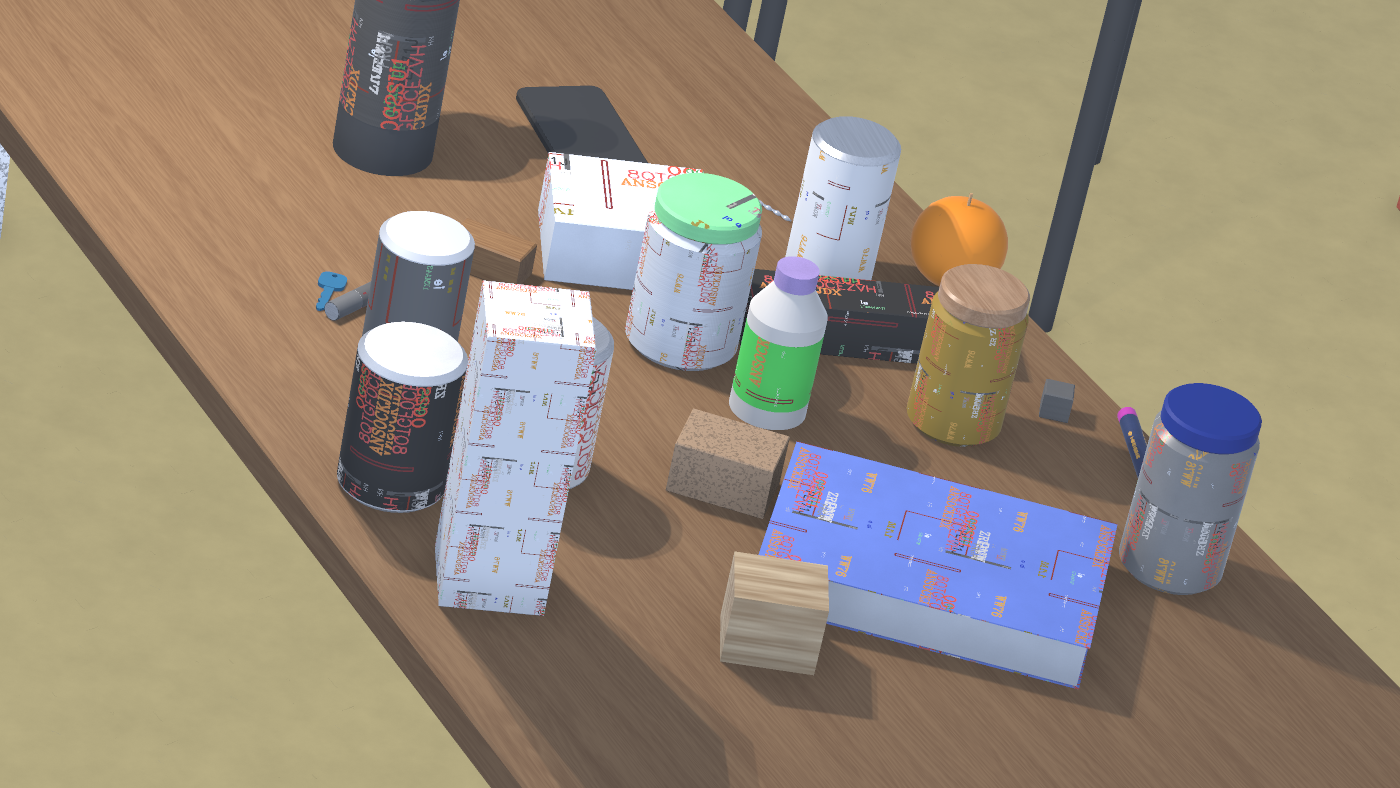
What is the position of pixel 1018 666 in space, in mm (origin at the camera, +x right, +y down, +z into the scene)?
(212, 181, 3212)

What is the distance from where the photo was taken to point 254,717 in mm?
4274

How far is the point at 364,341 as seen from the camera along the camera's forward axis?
320.7 cm

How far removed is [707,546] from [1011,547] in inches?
8.10

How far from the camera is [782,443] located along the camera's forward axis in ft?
10.899

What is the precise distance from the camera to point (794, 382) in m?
3.390

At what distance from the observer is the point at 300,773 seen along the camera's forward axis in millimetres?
4219

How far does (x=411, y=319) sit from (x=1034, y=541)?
0.451m

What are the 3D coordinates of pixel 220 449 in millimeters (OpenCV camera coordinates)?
(-457, 53, 4612)

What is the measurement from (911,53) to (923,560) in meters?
2.336

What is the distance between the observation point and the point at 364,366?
319.3cm

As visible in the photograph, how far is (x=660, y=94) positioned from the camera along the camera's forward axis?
3783 mm

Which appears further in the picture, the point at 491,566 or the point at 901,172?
the point at 901,172

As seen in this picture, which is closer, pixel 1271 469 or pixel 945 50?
pixel 1271 469

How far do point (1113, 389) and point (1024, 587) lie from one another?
1771 millimetres

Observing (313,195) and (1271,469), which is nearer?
(313,195)

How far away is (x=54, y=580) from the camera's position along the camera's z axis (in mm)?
4390
